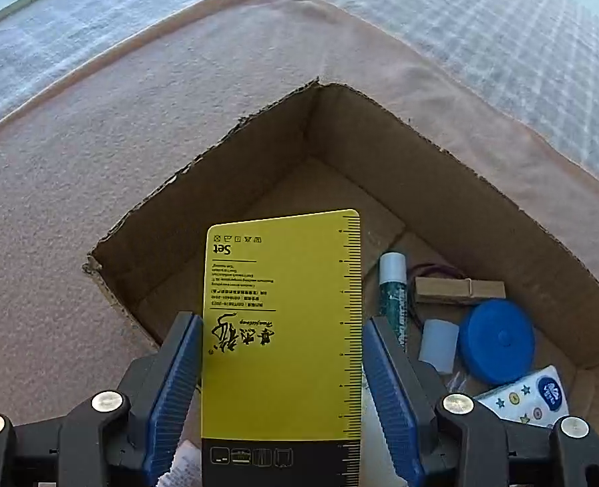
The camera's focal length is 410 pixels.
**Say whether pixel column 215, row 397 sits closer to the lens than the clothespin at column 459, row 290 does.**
yep

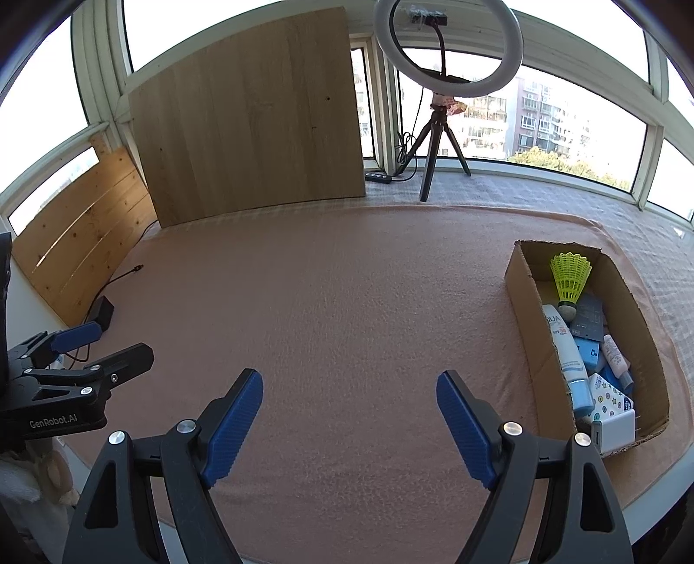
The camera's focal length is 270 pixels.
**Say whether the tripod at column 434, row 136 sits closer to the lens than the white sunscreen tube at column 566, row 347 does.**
nope

